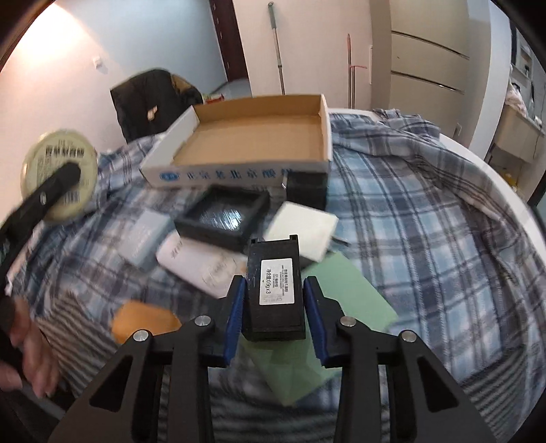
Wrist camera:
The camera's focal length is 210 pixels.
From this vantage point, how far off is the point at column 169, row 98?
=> About 107.5cm from the camera.
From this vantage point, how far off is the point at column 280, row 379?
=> About 9.9cm from the camera.
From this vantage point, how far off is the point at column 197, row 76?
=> About 248.2cm from the camera.
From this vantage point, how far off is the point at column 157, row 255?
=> About 17.7cm from the camera.
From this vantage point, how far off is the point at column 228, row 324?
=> About 7.7cm from the camera.
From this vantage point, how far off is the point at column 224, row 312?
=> About 8.4cm from the camera.
